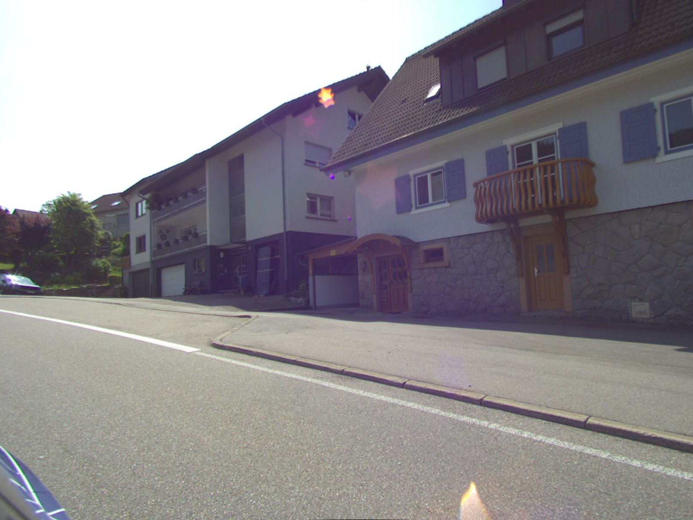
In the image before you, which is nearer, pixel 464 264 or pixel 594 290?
pixel 594 290

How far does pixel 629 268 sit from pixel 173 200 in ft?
88.0

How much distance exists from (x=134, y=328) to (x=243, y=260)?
15.7m

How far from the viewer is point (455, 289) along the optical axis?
520 inches

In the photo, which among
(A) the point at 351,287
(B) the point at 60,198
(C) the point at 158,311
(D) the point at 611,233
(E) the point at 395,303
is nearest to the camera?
(D) the point at 611,233

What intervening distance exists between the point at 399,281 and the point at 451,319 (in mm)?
4389

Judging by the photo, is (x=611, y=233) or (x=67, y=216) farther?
(x=67, y=216)

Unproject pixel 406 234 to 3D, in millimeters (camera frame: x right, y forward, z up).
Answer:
(2067, 14721, 838)

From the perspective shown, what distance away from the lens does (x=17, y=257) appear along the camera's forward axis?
46575 millimetres

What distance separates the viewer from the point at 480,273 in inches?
495

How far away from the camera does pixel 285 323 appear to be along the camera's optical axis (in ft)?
37.3

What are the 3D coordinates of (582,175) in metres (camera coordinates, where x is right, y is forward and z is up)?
(5.50, 9.83, 1.91)

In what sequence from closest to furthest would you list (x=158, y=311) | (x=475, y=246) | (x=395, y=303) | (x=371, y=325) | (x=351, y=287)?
(x=371, y=325), (x=475, y=246), (x=395, y=303), (x=158, y=311), (x=351, y=287)

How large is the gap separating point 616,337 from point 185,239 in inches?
990

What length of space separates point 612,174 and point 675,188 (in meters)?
1.33

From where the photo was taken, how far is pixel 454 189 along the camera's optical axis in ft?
43.5

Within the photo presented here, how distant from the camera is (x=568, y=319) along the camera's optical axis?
10.7 metres

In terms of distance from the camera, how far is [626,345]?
7413 millimetres

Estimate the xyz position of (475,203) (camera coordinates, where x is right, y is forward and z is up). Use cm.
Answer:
(359, 1179, 151)

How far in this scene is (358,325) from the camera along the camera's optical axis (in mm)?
11679

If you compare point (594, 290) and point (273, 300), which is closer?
point (594, 290)

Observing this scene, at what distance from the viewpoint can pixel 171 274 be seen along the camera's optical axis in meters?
30.6

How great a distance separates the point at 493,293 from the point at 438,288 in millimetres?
1969
